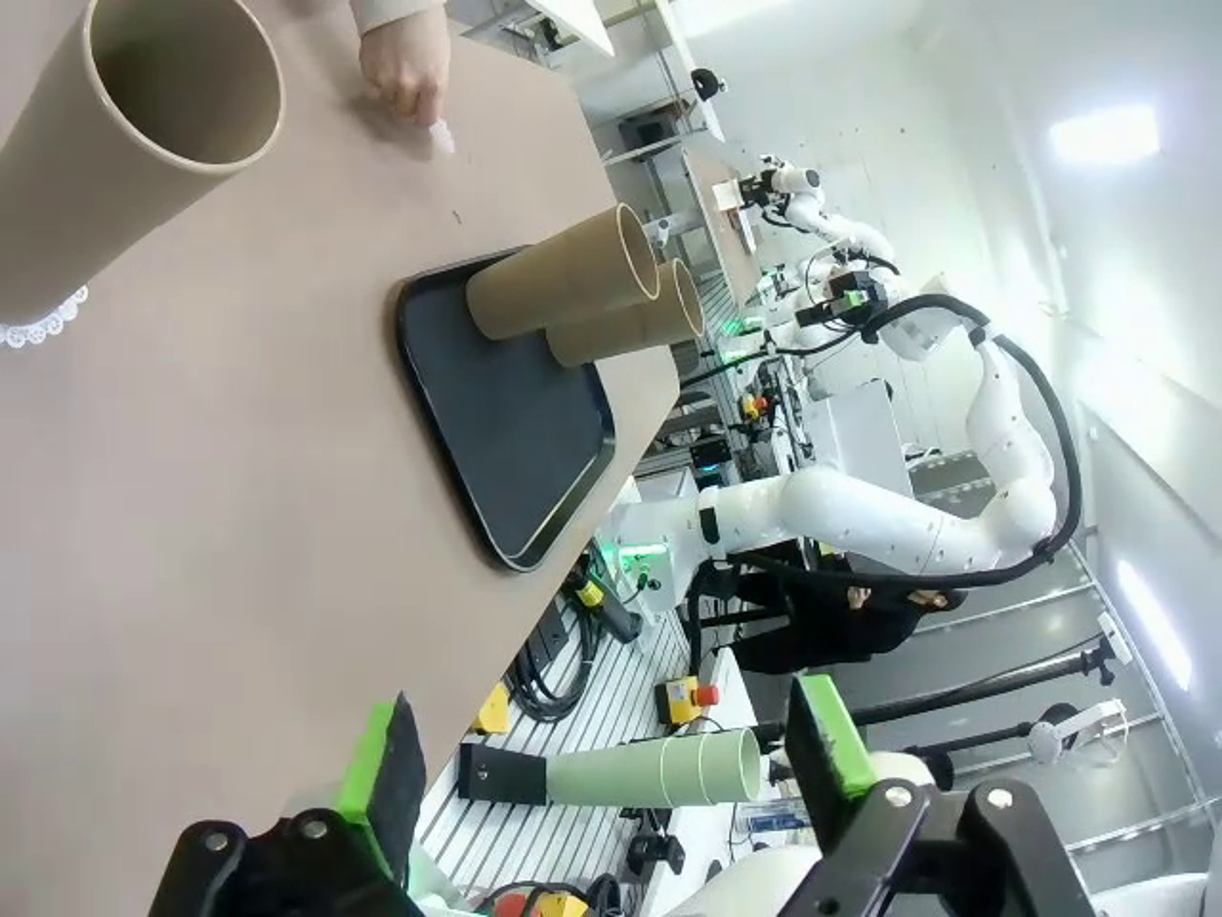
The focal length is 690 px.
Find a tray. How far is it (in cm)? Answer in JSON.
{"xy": [524, 425], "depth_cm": 64.7}
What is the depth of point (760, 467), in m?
2.76
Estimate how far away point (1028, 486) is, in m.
0.91
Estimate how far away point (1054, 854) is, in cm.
6.8
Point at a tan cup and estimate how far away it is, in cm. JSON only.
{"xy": [592, 268], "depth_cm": 54.3}
